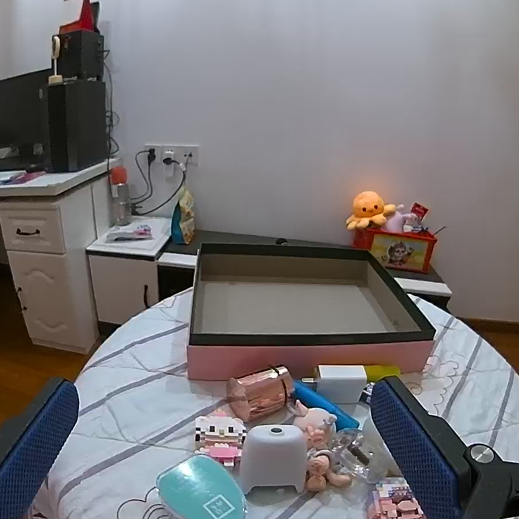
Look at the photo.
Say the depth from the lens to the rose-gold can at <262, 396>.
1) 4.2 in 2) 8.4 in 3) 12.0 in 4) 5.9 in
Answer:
3) 12.0 in
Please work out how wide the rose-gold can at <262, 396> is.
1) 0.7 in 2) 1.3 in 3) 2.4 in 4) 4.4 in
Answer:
3) 2.4 in
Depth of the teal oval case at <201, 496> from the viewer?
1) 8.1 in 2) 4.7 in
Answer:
1) 8.1 in
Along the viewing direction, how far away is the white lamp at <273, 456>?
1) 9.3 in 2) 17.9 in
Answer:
1) 9.3 in
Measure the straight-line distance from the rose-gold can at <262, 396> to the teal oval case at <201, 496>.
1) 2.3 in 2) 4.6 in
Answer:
2) 4.6 in
